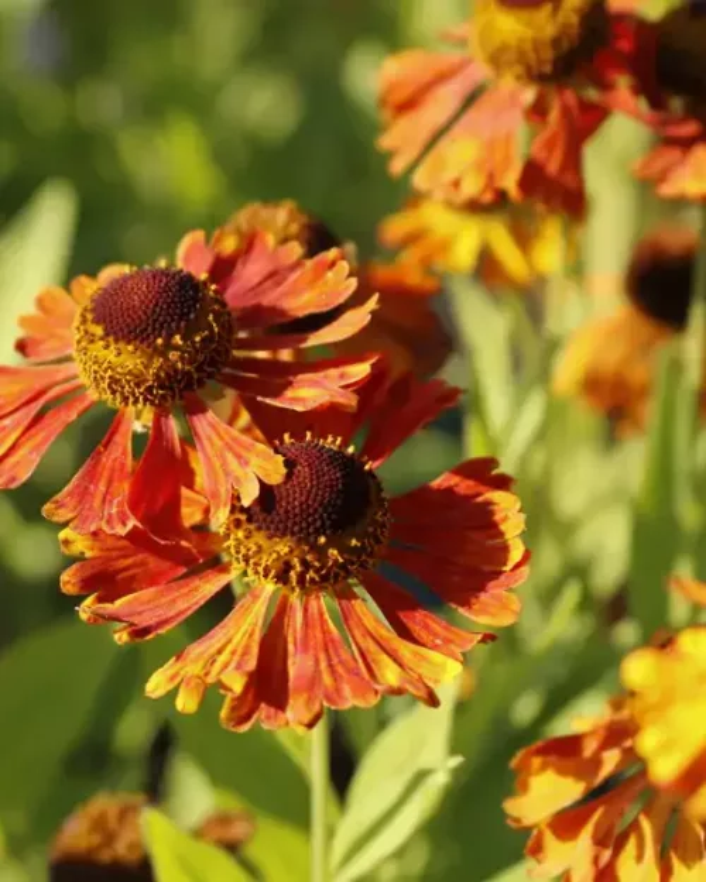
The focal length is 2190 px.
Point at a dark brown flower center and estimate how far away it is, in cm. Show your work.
Position in the image: (314, 493)
Edge pixels: (252, 521), (367, 470)
Span in the image = sqrt((367 - 252)**2 + (521 - 470)**2) = 126 px
Real span ~ 1.4 cm
Distance from the camera = focal length * real span / span in the image = 2190 * 1.4 / 126 = 24.3 cm
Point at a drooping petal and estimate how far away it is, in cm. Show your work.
Position in the image: (298, 381)
Edge pixels: (222, 380), (359, 383)
Span in the image = sqrt((359 - 222)**2 + (383 - 380)**2) = 137 px
Real span ~ 1.6 cm
Distance from the camera = focal length * real span / span in the image = 2190 * 1.6 / 137 = 25.6 cm
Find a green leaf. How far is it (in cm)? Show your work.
Position in the image: (660, 500)
Edge pixels: (645, 635), (671, 347)
Span in the image = sqrt((671 - 645)**2 + (635 - 347)**2) = 289 px
Real span ~ 4.2 cm
Distance from the camera = focal length * real span / span in the image = 2190 * 4.2 / 289 = 31.8 cm
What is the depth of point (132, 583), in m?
0.24
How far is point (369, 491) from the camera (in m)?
0.25
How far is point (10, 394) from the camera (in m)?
0.26
